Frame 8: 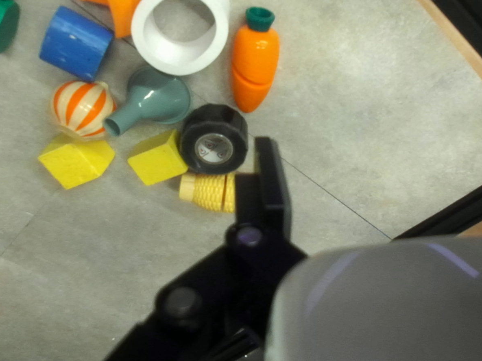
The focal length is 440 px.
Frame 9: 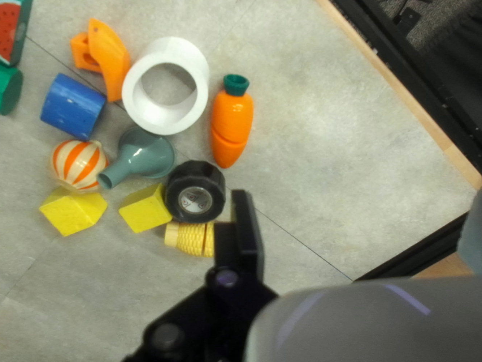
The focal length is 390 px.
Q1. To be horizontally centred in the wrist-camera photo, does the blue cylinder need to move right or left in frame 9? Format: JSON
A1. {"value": "right"}

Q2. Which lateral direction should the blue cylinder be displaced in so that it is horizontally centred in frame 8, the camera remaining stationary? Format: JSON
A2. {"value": "right"}

